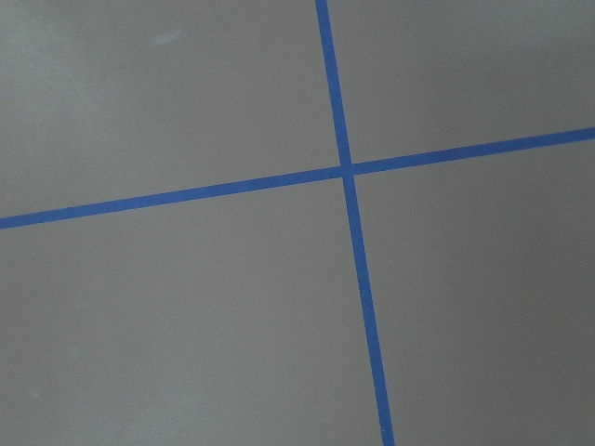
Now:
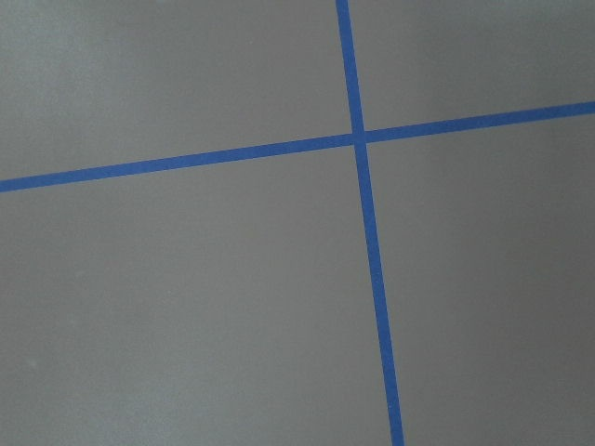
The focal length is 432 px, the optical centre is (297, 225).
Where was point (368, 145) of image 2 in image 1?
[356, 177]
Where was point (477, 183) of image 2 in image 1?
[461, 211]
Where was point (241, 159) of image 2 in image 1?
[234, 192]
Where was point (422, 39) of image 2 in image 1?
[404, 75]
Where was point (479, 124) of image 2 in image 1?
[461, 155]
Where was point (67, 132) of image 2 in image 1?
[67, 170]
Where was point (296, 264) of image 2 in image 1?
[289, 292]
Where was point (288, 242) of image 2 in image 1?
[281, 271]
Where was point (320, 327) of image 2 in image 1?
[313, 353]
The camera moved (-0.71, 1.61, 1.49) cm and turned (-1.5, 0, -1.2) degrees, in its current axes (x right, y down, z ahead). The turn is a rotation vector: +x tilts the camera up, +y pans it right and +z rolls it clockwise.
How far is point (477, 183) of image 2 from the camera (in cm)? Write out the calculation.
Match in image 1: (461, 211)
Lens distortion: small
Corrected for the turn = (461, 211) rotated by (1.5, 0, 1.2) degrees = (462, 203)
Disparity in y = 203 - 183 = 20 px
Pixels from centre = 203 - 225 = -22 px
Depth = (focal length × move down - pixels from centre × move ahead) / disparity = (432 × 1.61 - (-22) × 1.49) / 20 = (695.52 - (-32.78)) / 20 = 728.3 / 20 = 36.4 cm
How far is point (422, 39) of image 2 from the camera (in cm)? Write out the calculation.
Match in image 1: (404, 75)
Lens distortion: small
Corrected for the turn = (404, 75) rotated by (1.5, 0, 1.2) degrees = (408, 65)
Disparity in y = 65 - 39 = 26 px
Pixels from centre = 65 - 225 = -160 px
Depth = (focal length × move down - pixels from centre × move ahead) / disparity = (432 × 1.61 - (-160) × 1.49) / 26 = (695.52 - (-238.4)) / 26 = 933.92 / 26 = 35.9 cm
